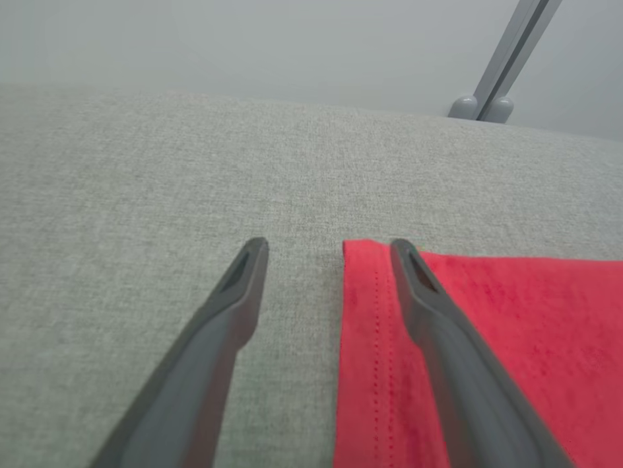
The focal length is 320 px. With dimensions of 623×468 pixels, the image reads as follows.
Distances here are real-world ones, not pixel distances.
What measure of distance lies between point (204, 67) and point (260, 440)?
52.6 centimetres

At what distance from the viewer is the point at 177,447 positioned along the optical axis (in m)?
0.055

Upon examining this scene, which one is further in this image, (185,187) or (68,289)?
(185,187)

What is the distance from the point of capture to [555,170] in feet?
0.643

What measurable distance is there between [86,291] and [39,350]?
0.080ft

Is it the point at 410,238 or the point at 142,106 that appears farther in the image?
the point at 142,106

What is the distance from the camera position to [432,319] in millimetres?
73

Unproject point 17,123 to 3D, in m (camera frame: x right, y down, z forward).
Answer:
(-0.178, -0.067, 0.201)

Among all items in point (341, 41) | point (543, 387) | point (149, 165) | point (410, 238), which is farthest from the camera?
point (341, 41)

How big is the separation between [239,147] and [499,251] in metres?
0.154

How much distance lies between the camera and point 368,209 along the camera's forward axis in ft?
0.542

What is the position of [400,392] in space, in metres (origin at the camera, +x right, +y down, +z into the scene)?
(0.031, 0.056, 0.112)

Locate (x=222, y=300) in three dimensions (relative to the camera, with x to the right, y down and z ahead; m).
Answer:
(-0.022, 0.016, 0.081)

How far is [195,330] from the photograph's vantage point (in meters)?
0.074

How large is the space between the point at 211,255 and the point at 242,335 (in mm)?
69

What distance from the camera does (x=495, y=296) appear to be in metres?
0.133

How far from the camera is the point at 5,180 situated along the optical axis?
0.553 ft

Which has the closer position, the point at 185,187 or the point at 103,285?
the point at 103,285

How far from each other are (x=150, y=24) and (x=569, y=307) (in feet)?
1.866

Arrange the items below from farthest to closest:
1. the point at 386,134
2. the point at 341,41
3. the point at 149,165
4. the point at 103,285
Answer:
the point at 341,41 → the point at 386,134 → the point at 149,165 → the point at 103,285

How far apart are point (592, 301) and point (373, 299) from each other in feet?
0.324

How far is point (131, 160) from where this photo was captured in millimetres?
182

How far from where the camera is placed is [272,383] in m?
0.114
